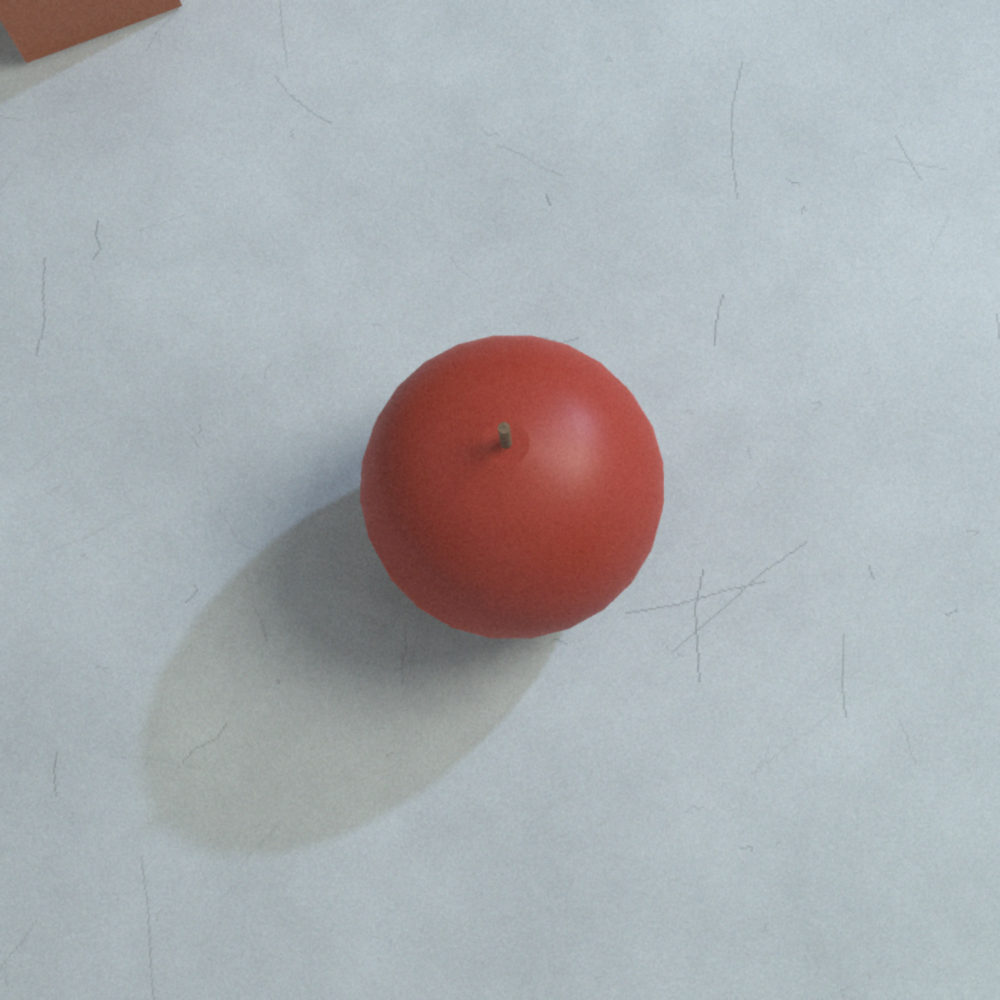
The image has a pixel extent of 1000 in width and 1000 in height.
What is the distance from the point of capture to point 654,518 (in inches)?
14.04

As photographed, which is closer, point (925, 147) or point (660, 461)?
point (660, 461)

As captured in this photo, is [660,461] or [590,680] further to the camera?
[590,680]

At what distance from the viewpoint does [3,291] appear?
425 millimetres

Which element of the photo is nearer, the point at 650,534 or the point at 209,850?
the point at 650,534

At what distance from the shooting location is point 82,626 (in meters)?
0.40

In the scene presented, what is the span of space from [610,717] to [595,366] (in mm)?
88

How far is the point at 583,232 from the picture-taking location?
1.384 feet

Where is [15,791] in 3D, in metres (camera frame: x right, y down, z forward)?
(-0.118, 0.071, 0.387)

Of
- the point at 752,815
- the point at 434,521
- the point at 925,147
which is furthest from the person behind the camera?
the point at 925,147

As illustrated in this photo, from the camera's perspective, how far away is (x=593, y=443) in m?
0.34

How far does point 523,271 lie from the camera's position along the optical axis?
42.0 centimetres

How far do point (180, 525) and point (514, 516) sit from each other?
10.9 centimetres

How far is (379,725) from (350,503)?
5.7 centimetres

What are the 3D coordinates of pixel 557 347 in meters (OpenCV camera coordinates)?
(0.013, -0.034, 0.357)

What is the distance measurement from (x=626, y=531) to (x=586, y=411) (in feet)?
0.09

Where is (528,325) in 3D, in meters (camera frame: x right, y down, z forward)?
(0.007, -0.046, 0.415)

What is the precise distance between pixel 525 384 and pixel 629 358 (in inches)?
2.92

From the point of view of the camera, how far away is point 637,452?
0.35m

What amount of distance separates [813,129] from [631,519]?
14.3 centimetres

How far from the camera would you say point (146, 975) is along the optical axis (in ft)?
1.23

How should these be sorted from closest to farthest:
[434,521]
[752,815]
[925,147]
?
[434,521]
[752,815]
[925,147]

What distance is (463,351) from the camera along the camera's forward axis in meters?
0.36
